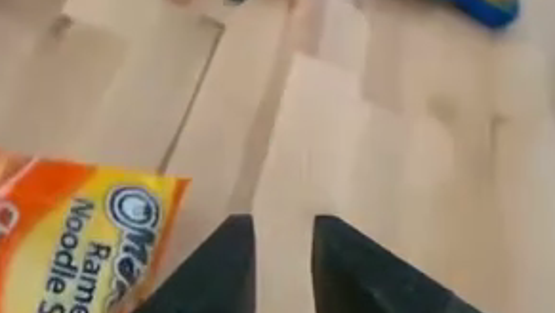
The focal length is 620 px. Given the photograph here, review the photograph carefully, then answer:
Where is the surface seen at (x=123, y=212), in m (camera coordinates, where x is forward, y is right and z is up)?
(0.224, -0.057, -0.021)

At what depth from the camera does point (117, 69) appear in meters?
0.316

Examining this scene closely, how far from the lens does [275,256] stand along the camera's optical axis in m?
0.280

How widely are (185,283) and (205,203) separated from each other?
208 millimetres

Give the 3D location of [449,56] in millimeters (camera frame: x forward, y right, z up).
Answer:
(421, 114, 67)

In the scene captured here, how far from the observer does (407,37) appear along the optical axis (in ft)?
1.377

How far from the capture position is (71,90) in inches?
11.74

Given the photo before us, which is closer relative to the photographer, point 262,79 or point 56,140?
point 56,140

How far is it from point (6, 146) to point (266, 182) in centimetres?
12.2

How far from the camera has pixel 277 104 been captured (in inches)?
13.38

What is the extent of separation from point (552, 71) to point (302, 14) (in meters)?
0.190

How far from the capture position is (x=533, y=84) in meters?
0.434

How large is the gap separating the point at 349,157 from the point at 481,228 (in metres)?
0.078

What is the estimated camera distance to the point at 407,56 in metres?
0.406

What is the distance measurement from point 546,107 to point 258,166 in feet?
0.726

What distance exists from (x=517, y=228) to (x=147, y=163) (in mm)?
200

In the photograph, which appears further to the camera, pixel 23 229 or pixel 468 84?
pixel 468 84

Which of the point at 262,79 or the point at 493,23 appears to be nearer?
the point at 262,79

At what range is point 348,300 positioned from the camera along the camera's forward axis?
85 millimetres

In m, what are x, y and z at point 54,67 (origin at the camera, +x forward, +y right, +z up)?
(0.303, -0.113, 0.045)

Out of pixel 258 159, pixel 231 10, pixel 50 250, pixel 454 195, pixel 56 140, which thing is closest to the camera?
pixel 50 250

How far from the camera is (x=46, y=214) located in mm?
209

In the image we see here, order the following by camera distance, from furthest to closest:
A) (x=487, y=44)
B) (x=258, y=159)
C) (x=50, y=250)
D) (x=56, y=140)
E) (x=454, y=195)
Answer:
1. (x=487, y=44)
2. (x=454, y=195)
3. (x=258, y=159)
4. (x=56, y=140)
5. (x=50, y=250)
